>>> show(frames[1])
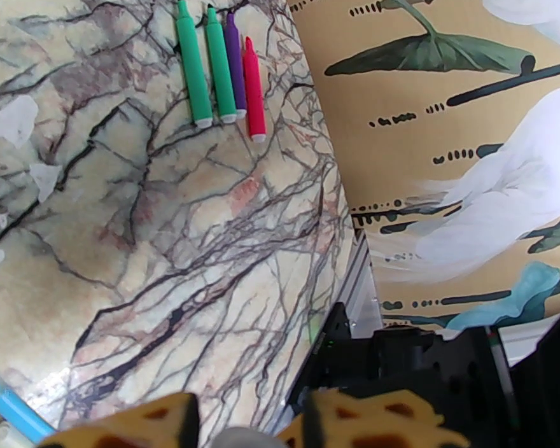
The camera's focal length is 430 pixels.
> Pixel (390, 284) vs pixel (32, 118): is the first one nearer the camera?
no
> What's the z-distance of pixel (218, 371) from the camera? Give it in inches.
I'd say 12.9 inches.
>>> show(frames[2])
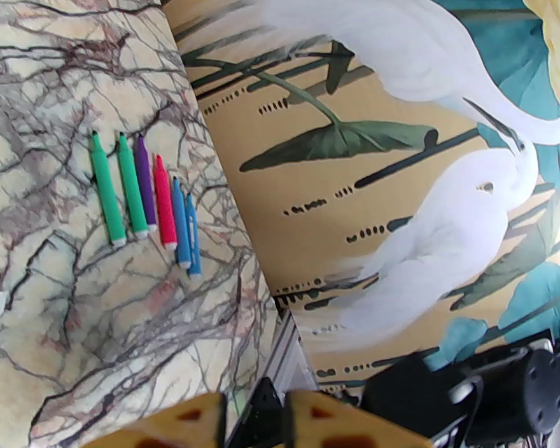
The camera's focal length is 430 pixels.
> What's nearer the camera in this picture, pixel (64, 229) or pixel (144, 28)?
It looks like pixel (64, 229) is nearer.
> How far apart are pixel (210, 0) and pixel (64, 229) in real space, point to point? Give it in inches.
It comes to 21.7 inches.
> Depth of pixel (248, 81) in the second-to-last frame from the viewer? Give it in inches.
It's about 16.5 inches away.
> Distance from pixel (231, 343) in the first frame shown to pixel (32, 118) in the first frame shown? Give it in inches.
That's roughly 9.4 inches.
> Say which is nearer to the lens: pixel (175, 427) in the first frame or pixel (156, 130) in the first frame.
Pixel (175, 427) in the first frame, by the look of it.
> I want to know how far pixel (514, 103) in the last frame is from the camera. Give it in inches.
About 25.5 inches.
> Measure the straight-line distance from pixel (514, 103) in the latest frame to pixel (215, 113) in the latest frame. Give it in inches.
Around 21.7 inches, point to point.
